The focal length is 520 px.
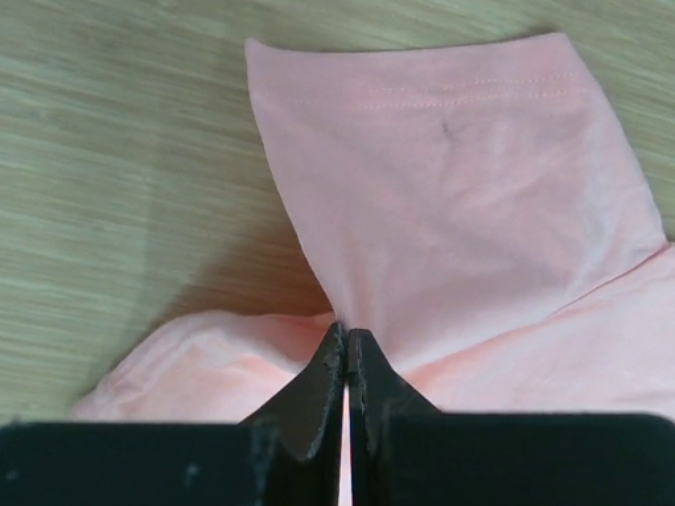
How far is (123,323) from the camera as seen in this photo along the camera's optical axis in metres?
0.249

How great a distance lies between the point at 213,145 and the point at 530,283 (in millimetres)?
157

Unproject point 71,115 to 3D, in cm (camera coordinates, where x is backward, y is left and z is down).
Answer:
(-21.7, 10.8, -5.6)

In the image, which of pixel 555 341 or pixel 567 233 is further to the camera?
pixel 555 341

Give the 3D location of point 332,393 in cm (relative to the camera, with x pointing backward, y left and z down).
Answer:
(-9.3, 0.1, 2.5)

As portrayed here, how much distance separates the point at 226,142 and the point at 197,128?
13 mm

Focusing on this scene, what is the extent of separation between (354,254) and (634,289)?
0.495 feet

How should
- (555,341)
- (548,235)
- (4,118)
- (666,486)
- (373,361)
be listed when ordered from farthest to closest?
(555,341)
(548,235)
(4,118)
(373,361)
(666,486)

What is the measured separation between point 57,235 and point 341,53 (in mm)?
146

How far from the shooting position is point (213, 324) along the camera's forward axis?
0.245 metres

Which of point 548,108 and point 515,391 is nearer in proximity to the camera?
point 548,108

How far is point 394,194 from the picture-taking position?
0.234 metres

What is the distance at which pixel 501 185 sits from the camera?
0.235 meters

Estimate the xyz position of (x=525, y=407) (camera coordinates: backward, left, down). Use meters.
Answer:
(-0.279, -0.104, 0.086)

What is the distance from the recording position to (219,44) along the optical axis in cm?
21.2

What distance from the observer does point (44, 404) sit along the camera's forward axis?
0.261 m

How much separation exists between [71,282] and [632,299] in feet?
0.910

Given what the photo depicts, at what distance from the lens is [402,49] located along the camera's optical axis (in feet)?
0.710

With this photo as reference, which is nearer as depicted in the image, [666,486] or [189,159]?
[666,486]

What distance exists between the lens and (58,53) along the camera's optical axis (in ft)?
0.685

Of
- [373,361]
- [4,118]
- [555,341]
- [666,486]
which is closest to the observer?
[666,486]

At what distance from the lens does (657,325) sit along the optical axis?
0.272m

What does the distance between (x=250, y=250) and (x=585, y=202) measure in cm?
15.8
